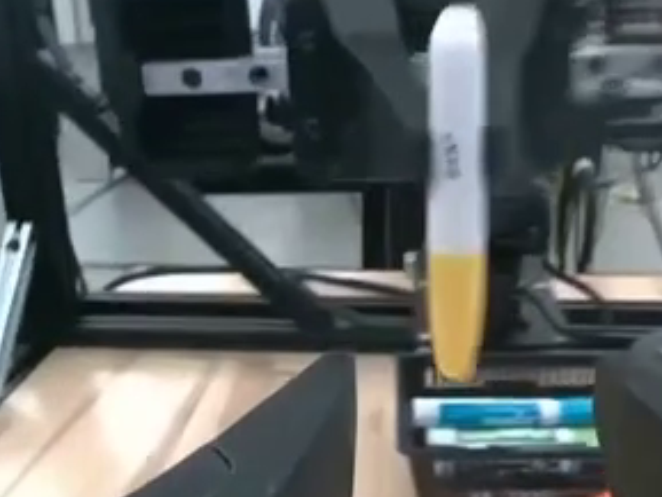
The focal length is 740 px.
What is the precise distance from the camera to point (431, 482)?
0.41 meters

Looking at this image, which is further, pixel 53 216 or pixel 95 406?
pixel 53 216

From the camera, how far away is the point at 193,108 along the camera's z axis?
23.2 centimetres

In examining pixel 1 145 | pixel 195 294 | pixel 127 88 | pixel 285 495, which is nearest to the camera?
pixel 285 495

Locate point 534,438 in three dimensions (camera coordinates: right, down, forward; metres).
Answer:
(0.119, 0.111, 0.423)

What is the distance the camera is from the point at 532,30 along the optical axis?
0.607 feet

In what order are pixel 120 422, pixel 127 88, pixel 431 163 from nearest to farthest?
pixel 431 163
pixel 127 88
pixel 120 422

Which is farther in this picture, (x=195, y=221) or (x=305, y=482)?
(x=195, y=221)

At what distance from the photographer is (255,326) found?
0.62 meters

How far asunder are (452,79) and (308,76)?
0.07 m

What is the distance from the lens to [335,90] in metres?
0.20

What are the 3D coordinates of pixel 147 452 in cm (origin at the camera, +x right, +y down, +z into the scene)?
(-11.6, 13.1, 49.0)

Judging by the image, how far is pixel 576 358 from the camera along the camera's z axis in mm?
491

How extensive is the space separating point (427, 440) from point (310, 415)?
36.0 cm

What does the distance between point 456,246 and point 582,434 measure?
0.32 meters

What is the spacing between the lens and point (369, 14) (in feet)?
0.63

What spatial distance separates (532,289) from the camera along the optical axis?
609 millimetres

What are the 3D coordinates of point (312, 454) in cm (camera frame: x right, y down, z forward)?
(-0.2, 2.1, 7.7)

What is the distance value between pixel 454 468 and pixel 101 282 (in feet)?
1.38

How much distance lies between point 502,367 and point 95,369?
0.31 m

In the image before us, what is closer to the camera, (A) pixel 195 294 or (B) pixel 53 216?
(B) pixel 53 216

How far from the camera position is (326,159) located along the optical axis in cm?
21.1

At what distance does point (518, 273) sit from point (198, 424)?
269 millimetres
